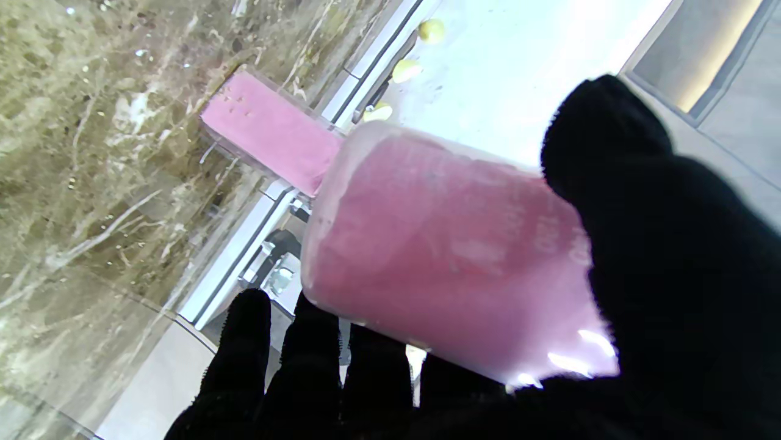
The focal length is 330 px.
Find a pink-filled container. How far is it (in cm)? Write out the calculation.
Location: (271, 129)
Opposite edges: (252, 164), (293, 97)
Apparent span = √((293 − 252)² + (164 − 97)²) = 79 px
Real span ≈ 6.0 cm
Depth = focal length × real span ÷ apparent span = 330 × 6.0 ÷ 79 = 25.1 cm
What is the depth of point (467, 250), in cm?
7.9
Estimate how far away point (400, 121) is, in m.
0.523
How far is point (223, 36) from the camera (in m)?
0.213
